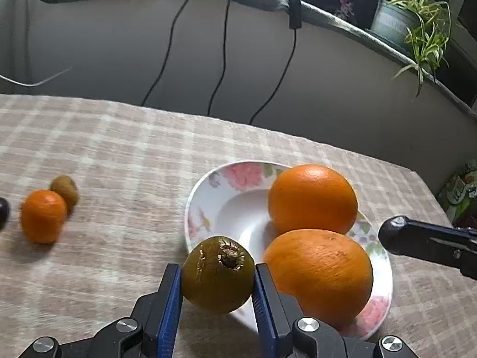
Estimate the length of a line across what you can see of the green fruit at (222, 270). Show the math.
True size ≈ 3.1 cm
Opposite edges: (200, 308), (238, 243)
Size in the image = √((238 - 200)² + (308 - 243)²) = 75 px
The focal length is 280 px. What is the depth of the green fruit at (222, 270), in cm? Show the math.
Depth = focal length × true size / size in the image = 280 × 3.1 / 75 = 11.6 cm
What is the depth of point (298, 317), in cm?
8.4
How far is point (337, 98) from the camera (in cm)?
49.4
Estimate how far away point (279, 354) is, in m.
0.071
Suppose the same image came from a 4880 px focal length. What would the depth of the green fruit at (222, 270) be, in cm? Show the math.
Depth = focal length × true size / size in the image = 4880 × 3.1 / 75 = 201.7 cm
